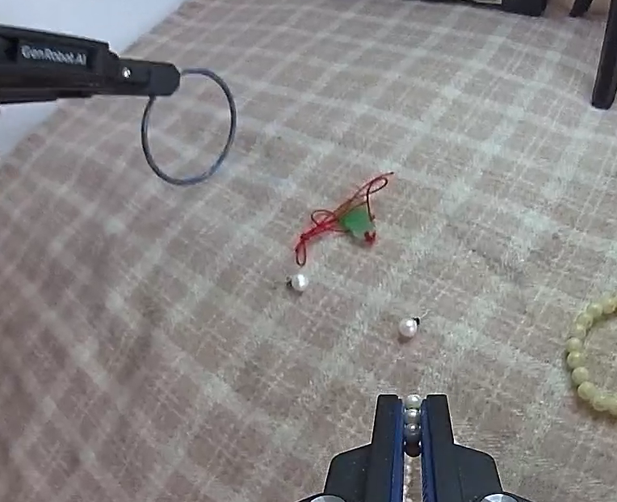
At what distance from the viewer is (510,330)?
0.686 feet

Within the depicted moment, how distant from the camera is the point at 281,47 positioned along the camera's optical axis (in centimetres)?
41.3

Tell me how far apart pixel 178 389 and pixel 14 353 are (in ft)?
0.485

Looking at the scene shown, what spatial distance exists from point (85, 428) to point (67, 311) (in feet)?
0.276

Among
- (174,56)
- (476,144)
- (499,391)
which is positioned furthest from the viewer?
(174,56)

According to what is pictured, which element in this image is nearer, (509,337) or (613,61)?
(509,337)

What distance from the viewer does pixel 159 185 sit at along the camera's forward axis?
0.341 m

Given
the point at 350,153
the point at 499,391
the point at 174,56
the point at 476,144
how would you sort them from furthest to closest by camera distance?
the point at 174,56, the point at 350,153, the point at 476,144, the point at 499,391

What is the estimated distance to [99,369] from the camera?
10.45 inches

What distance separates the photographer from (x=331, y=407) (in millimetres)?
213

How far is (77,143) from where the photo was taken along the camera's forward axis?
0.416 m

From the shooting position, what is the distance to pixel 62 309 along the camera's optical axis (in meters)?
0.301

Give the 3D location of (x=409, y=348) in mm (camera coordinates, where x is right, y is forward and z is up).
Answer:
(45, 219, -44)

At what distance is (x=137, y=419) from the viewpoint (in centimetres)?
23.9

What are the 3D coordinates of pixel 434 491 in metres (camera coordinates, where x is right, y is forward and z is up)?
(0.021, 0.080, -0.043)

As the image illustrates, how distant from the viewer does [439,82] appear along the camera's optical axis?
32.9 centimetres

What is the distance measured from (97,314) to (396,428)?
0.789ft

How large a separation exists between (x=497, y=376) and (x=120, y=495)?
0.634 feet

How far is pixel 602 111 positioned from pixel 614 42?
0.052m

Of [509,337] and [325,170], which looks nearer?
[509,337]

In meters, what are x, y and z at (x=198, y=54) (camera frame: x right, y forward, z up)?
(-0.114, 0.452, 0.189)

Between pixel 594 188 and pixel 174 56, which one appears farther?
pixel 174 56

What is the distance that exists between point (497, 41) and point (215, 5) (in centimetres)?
33.6
